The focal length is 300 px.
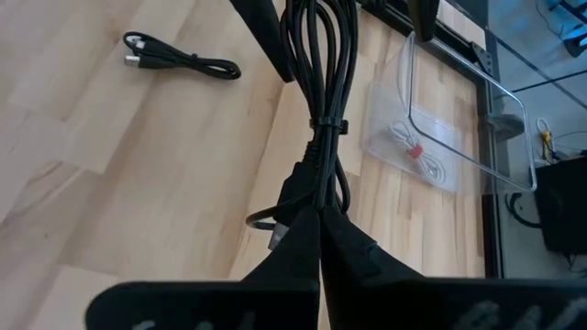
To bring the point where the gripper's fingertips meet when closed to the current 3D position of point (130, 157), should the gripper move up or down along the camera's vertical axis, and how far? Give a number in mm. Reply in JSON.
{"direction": "up", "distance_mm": 28}

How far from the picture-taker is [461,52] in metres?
0.59

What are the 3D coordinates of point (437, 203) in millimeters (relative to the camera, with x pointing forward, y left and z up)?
(451, -222, -56)

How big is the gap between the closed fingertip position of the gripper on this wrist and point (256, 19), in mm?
83

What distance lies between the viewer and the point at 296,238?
77mm

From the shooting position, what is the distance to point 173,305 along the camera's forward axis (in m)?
0.04

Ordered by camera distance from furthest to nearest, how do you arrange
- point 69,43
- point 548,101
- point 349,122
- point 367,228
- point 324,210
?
1. point 548,101
2. point 349,122
3. point 367,228
4. point 69,43
5. point 324,210

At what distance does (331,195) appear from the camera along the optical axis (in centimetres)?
11.7

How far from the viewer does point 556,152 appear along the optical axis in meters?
2.55

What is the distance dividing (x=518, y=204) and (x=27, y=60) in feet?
8.45

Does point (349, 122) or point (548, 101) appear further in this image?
point (548, 101)

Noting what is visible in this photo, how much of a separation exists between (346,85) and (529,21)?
4.21 meters

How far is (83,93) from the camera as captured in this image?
28.1 centimetres

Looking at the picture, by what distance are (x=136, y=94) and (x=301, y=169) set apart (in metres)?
0.26

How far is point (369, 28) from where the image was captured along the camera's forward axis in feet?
1.65

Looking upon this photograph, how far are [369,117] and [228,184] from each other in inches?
9.36

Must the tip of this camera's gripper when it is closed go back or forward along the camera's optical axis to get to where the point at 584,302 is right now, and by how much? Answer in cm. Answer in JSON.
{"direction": "back", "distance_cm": 7.3}

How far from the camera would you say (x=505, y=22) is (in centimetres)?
288.7

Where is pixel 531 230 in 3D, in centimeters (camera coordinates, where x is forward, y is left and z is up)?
(203.1, -166.3, -43.6)

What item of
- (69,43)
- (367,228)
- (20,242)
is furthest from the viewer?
(367,228)

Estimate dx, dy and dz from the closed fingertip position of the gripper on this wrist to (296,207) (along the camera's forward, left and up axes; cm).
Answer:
(0.7, 0.8, 0.3)

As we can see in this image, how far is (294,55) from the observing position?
0.400ft

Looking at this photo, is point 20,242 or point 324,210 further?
point 20,242

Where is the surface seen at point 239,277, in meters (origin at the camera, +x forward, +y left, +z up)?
(0.296, 0.051, -0.110)

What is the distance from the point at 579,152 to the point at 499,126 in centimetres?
315.3

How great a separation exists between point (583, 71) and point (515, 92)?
162.0cm

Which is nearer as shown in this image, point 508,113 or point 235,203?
point 235,203
